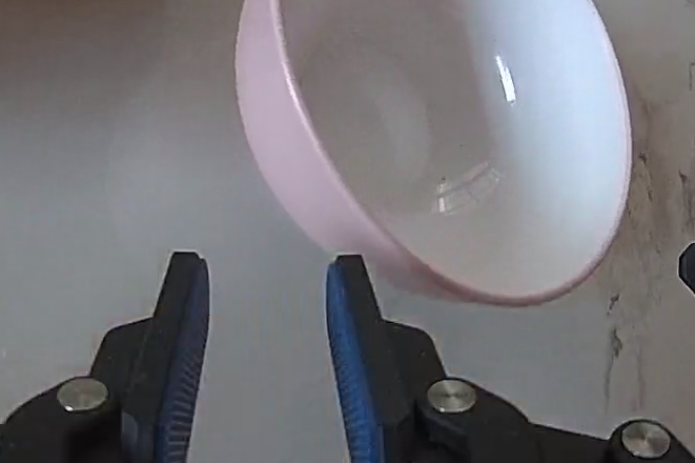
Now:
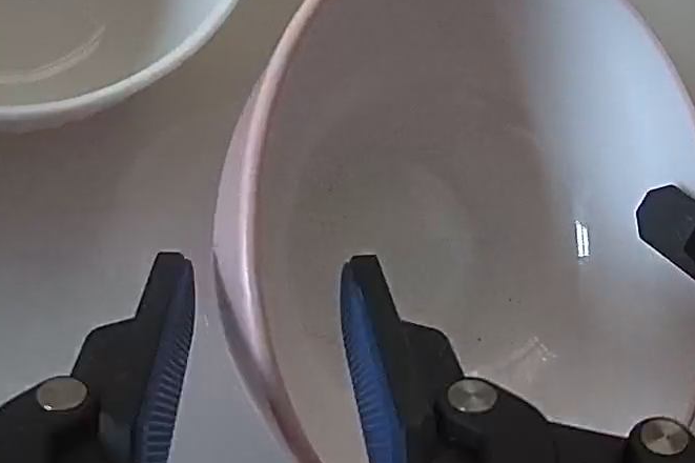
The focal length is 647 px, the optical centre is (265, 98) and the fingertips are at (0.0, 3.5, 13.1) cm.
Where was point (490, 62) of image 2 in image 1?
out of view
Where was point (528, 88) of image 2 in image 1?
out of view
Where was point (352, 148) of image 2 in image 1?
[328, 25]
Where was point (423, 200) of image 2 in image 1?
[381, 76]
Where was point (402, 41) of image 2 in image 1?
out of view
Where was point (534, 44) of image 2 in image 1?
out of view
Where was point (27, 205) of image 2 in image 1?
[76, 73]
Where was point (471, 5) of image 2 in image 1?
out of view
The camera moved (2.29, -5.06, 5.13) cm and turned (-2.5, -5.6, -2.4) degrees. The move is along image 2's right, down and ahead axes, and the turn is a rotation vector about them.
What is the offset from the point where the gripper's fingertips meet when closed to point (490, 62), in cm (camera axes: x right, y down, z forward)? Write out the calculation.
In image 1: out of view, so can't triangulate
Depth ≈ 17.7 cm
Right of the camera ≈ 6.4 cm
Down from the camera ≈ -1.0 cm
Offset = (right, down, depth) - fingertips = (6.4, -1.0, 17.7) - (0.0, 3.5, 13.1) = (6.4, -4.5, 4.6) cm
Between the fingers? no
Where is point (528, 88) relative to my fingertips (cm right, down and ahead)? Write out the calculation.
In image 1: out of view, so can't triangulate
Depth ≈ 18.0 cm
Right of the camera ≈ 7.8 cm
Down from the camera ≈ -0.3 cm
Offset = (right, down, depth) - fingertips = (7.8, -0.3, 18.0) - (0.0, 3.5, 13.1) = (7.8, -3.8, 4.9) cm
Between the fingers? no
